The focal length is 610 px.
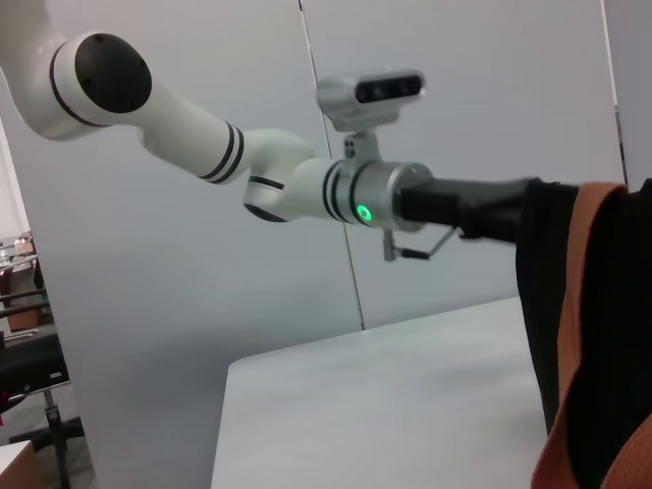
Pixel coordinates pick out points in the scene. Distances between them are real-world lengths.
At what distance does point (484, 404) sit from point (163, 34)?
59.9 cm

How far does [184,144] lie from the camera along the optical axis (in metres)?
0.528

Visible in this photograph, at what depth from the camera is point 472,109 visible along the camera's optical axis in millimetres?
869

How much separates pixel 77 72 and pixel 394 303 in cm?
55.0

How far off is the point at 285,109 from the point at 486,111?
0.282 m

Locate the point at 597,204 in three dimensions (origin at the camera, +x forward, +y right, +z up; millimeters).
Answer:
(275, 117, 18)

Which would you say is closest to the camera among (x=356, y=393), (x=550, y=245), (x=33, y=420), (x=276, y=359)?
(x=550, y=245)

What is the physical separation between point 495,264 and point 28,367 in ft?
4.306

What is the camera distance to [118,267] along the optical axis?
2.695ft

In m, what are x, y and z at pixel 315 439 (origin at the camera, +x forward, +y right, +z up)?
(0.546, -0.016, -0.171)

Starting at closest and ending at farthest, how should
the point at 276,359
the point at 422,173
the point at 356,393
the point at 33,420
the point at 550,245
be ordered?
the point at 550,245
the point at 422,173
the point at 356,393
the point at 276,359
the point at 33,420

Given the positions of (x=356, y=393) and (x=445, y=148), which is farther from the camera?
(x=445, y=148)

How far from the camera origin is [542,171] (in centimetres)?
89.1

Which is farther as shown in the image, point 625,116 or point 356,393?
point 625,116

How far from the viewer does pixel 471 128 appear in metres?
0.871

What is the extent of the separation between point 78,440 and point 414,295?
1.721 meters

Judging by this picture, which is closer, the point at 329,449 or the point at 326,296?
the point at 329,449

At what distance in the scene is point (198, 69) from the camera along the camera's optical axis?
813 mm

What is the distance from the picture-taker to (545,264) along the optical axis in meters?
0.311

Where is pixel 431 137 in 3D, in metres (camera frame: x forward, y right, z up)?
(0.864, 0.138, 0.153)

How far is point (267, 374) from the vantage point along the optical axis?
752 millimetres

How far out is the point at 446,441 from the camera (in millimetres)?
500

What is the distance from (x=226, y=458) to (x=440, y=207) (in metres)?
0.286
